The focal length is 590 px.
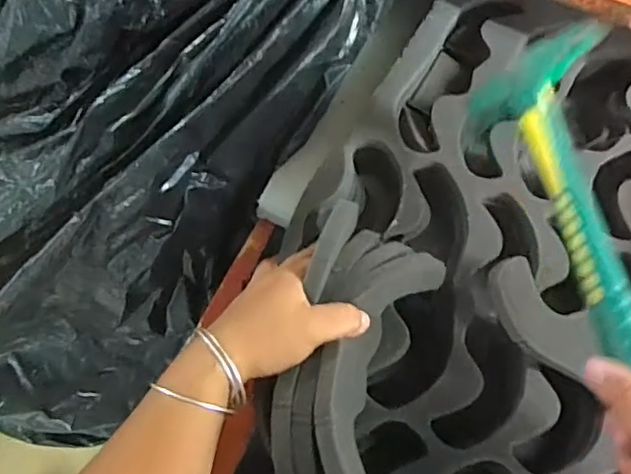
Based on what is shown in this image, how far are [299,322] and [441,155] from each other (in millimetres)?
199

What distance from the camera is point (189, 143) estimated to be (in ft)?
1.570

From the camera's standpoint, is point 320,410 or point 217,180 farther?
point 217,180

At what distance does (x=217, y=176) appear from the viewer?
1.731ft

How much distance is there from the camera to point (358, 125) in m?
0.517

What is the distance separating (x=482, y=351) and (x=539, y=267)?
0.269 feet

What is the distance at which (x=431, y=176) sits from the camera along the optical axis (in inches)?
19.95

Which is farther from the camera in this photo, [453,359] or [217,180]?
[217,180]

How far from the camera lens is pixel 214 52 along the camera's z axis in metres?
0.458

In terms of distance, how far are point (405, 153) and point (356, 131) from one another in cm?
4.8

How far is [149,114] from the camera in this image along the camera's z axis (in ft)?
1.564

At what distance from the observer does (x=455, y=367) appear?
1.468 feet

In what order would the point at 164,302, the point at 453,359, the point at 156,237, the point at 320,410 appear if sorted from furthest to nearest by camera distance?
1. the point at 164,302
2. the point at 156,237
3. the point at 453,359
4. the point at 320,410

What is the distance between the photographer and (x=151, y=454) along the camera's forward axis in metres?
0.380

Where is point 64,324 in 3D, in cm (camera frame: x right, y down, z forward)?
(-26.4, 9.1, 59.7)

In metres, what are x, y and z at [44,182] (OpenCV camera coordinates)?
(-0.229, -0.046, 0.479)

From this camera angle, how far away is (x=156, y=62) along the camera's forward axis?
46.6 centimetres

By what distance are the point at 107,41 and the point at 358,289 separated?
0.305m

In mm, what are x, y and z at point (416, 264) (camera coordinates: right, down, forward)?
(72, 20, 435)

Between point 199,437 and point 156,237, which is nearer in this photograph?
point 199,437

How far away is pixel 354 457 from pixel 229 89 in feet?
0.933

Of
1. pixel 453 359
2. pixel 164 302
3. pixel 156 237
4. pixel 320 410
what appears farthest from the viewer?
pixel 164 302

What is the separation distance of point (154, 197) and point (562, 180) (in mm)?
309
